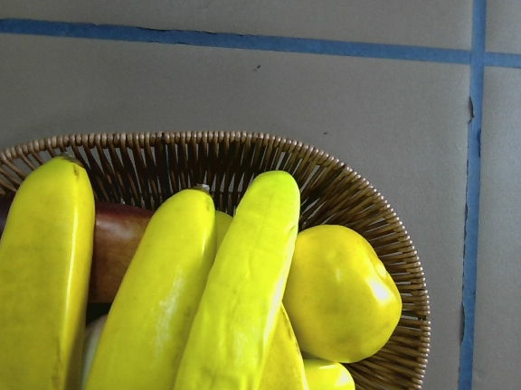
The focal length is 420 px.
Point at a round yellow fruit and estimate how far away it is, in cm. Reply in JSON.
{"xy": [342, 301], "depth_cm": 21.2}
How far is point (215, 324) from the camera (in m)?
0.165
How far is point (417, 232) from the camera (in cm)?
29.6
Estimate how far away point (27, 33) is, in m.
0.273
